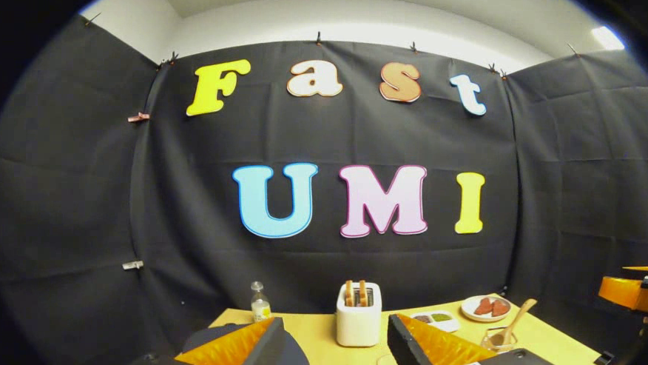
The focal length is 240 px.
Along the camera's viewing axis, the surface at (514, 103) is 83 cm out.
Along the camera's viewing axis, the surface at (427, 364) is 6 cm out.
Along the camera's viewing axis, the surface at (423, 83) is 95 cm out.
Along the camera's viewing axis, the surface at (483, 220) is 86 cm out.
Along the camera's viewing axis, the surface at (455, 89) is 92 cm out.
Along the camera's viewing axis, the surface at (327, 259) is 85 cm out.
